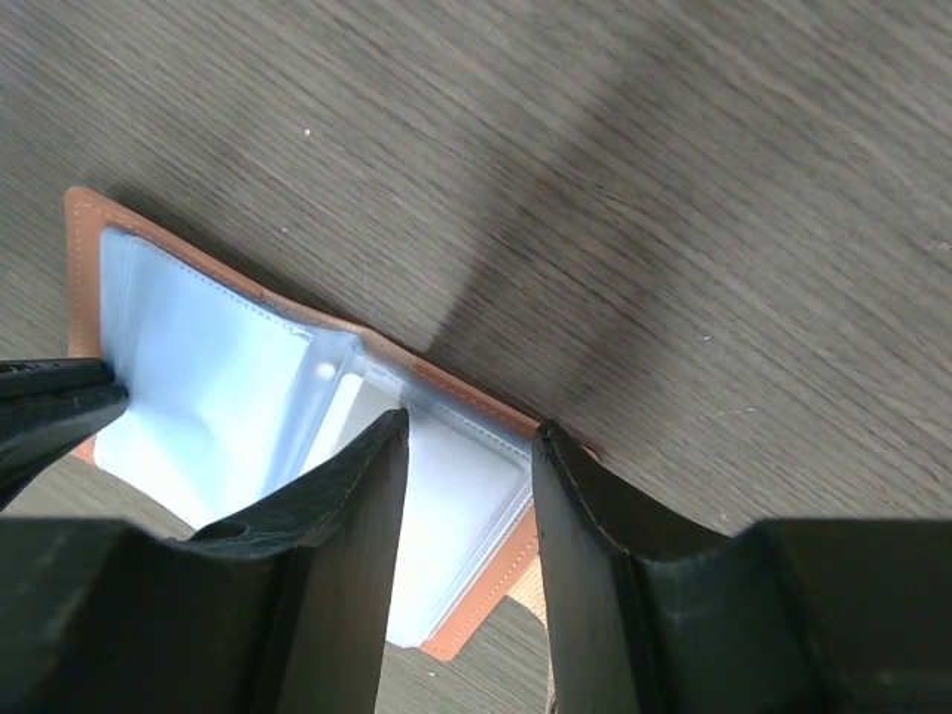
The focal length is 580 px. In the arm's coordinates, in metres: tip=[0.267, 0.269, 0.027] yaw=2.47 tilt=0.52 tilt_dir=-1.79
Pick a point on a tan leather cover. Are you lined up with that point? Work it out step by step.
Tan leather cover: pixel (91, 211)
Going straight down, the gripper lands at: (476, 408)
Error right in the picture ≈ -0.105 m
Error up in the picture ≈ 0.050 m
Picture right, in the arm's axes = (cos(yaw), sin(yaw)) = (cos(2.47), sin(2.47)) = (-0.783, 0.622)
Picture up, in the arm's axes = (-sin(yaw), cos(yaw)) = (-0.622, -0.783)
Move = error right × picture right + error up × picture up = -0.105 × (-0.783, 0.622) + 0.050 × (-0.622, -0.783) = (0.051, -0.104) m
Target = tip + move = (0.267, 0.269) + (0.051, -0.104) = (0.318, 0.165) m
Length of the move = √(0.051² + (-0.104)²) = 0.116 m
Lined up (within 0.02 m)? 0.116 ≥ 0.02, so no
